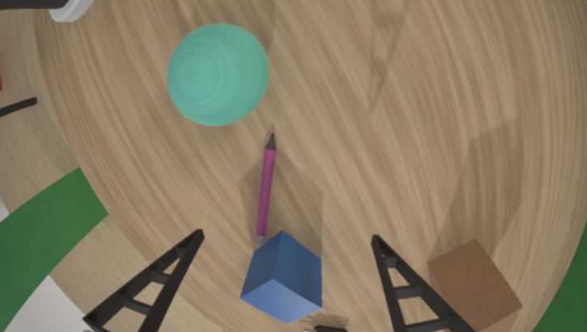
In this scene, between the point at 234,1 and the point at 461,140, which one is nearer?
the point at 234,1

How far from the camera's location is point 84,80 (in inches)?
5.93

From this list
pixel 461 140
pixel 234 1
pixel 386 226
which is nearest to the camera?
pixel 234 1

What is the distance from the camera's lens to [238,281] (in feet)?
0.722

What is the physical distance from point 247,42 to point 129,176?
0.173 meters

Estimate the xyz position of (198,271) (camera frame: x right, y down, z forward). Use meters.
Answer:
(-0.105, 0.113, 0.222)

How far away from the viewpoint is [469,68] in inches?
4.83

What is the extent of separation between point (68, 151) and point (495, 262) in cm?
174.3

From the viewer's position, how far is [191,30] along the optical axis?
13.3cm

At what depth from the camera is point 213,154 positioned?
0.167 meters

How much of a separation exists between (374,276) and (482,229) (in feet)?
0.398

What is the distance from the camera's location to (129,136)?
16.8 cm

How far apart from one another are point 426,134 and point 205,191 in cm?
17.4

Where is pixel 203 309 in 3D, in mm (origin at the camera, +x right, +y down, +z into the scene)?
(-124, 190, 256)

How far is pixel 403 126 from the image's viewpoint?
146mm

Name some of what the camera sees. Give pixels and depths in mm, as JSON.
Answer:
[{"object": "ball", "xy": [218, 74], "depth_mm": 92}, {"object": "pen", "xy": [266, 189], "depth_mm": 165}, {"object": "block", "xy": [284, 279], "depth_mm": 145}, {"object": "box", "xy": [474, 294], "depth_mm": 131}]

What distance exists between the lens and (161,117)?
159 millimetres

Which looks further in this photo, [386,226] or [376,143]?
[386,226]
